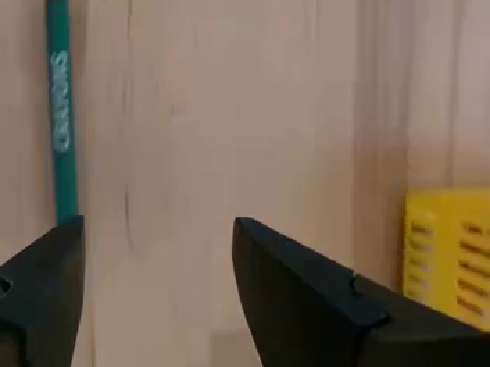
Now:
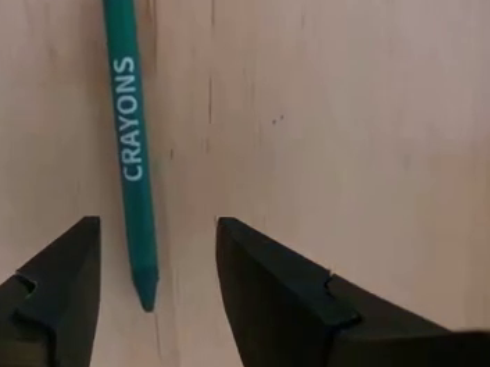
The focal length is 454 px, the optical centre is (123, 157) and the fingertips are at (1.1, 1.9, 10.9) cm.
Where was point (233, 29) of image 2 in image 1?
[144, 41]
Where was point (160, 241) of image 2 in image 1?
[86, 222]
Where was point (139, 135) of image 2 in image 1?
[68, 115]
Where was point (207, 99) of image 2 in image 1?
[122, 93]
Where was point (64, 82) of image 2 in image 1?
[11, 74]
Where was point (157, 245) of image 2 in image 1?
[84, 226]
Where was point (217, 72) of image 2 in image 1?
[131, 73]
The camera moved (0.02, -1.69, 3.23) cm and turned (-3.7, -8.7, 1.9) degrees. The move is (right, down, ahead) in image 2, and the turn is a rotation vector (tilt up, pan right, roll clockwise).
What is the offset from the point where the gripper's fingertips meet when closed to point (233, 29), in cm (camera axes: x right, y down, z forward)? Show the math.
Same point in image 1: (144, 41)
Lens distortion: small
With the camera's turn undone = (144, 41) rotated by (3.7, 8.7, -1.9) degrees = (211, 5)
Parallax in y = 5 - 29 = -24 px
Pixels from centre = 5 - 157 = -152 px
Depth = (focal length × move down - pixels from centre × move ahead) / parallax = (454 × (-1.69) - (-152) × 3.23) / (-24) = (-767.26 - (-490.96)) / (-24) = -276.3 / (-24) = 11.5 cm
Right of the camera = (x - centre x) × depth / focal length = (233 - 123) × 11.5 / 454 = 2.8 cm
Down from the camera = (y - centre y) × depth / focal length = (29 - 157) × 11.5 / 454 = -3.2 cm
Offset = (right, down, depth) - fingertips = (2.8, -3.2, 11.5) - (1.1, 1.9, 10.9) = (1.7, -5.1, 0.6) cm
Would the fingertips close on that exact spot? no
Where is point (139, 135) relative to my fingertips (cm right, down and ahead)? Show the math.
Same point in image 1: (68, 115)
Lens distortion: small
With the camera's turn undone = (68, 115) rotated by (3.7, 8.7, -1.9) degrees = (135, 86)
Parallax in y = 86 - 135 = -49 px
Pixels from centre = 86 - 157 = -71 px
Depth = (focal length × move down - pixels from centre × move ahead) / parallax = (454 × (-1.69) - (-71) × 3.23) / (-49) = (-767.26 - (-229.33)) / (-49) = -537.93 / (-49) = 11.0 cm
Right of the camera = (x - centre x) × depth / focal length = (139 - 123) × 11.0 / 454 = 0.4 cm
Down from the camera = (y - centre y) × depth / focal length = (135 - 157) × 11.0 / 454 = -0.5 cm
Offset = (right, down, depth) - fingertips = (0.4, -0.5, 11.0) - (1.1, 1.9, 10.9) = (-0.7, -2.4, 0.1) cm
Would the fingertips close on that exact spot? no
